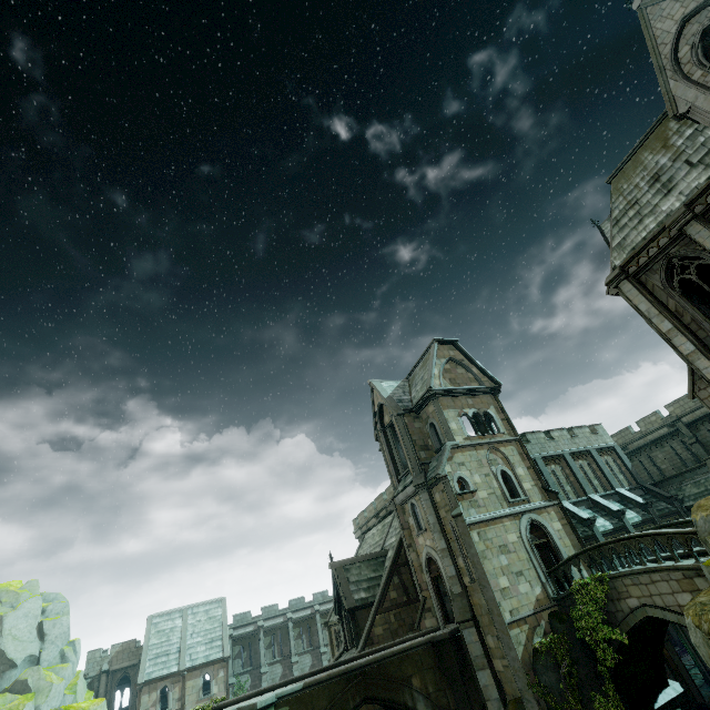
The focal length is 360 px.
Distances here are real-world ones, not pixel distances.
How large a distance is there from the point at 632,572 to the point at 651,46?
76.3 feet

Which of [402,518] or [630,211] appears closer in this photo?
[630,211]

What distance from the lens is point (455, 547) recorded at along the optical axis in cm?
2081

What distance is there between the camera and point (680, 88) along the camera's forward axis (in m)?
15.1

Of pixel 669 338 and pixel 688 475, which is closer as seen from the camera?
pixel 669 338

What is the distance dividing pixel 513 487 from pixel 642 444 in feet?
66.6

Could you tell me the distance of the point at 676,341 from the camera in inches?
620

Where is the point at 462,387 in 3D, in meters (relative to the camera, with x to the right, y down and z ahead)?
(7.86, 2.40, 26.06)

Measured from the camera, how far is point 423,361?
2941 cm

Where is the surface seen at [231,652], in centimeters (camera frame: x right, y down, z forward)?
(-1480, 3563, 4247)

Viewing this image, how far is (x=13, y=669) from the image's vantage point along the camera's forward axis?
34.0 metres

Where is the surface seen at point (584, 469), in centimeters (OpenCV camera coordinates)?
(1859, 932, 2881)

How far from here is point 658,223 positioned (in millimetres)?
16844

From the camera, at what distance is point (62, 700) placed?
3406 centimetres

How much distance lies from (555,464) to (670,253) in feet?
58.5

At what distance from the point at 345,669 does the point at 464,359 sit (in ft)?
67.7

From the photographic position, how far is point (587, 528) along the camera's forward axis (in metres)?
23.8

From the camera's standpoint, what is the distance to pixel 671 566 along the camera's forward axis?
45.2ft

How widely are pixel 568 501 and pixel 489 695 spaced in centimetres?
1413

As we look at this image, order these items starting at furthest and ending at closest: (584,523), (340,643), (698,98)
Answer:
(340,643) → (584,523) → (698,98)

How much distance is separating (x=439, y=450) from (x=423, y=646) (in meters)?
10.7

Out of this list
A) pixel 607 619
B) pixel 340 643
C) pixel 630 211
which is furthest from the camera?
pixel 340 643

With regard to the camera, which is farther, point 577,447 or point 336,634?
point 336,634
